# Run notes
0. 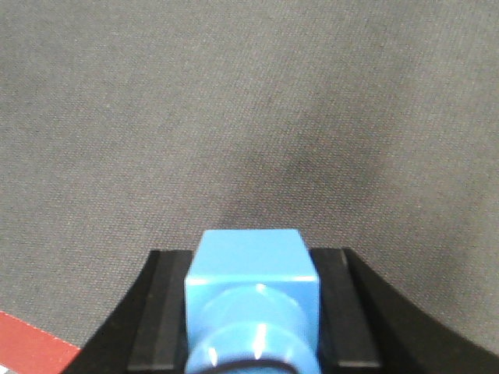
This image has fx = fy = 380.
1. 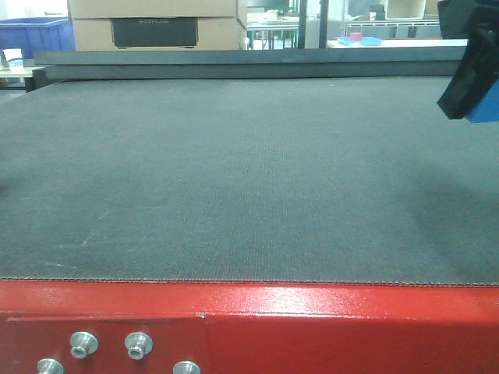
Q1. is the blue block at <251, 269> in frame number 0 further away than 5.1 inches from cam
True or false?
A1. False

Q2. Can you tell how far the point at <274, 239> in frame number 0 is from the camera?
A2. 4.3 inches

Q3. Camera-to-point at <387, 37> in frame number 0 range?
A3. 9.9 inches

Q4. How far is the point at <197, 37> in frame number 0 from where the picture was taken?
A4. 10.2 inches

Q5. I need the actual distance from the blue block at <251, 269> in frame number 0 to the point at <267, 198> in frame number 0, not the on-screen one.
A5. 5.8 inches

